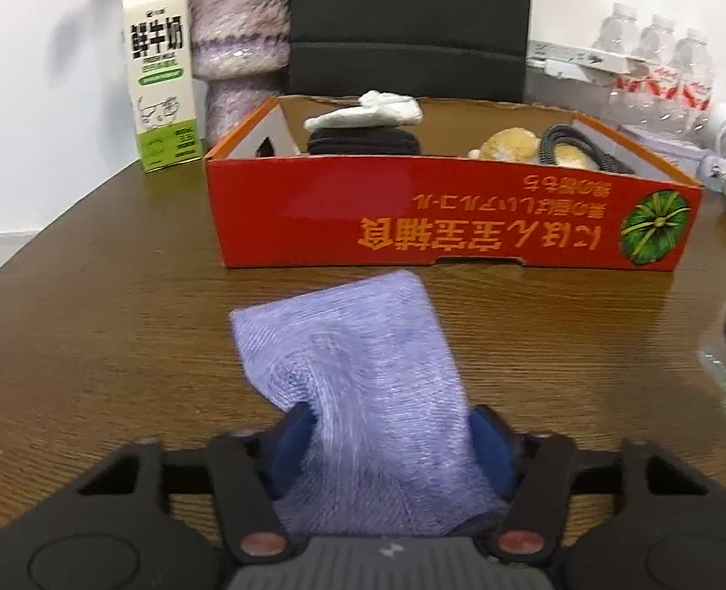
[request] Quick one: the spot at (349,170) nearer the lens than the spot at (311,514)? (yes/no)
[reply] No
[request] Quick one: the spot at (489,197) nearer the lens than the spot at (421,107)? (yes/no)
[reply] Yes
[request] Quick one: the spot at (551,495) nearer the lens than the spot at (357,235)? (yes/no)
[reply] Yes
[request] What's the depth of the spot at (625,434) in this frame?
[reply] Around 0.159 m
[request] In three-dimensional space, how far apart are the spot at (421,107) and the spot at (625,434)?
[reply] Around 0.370 m
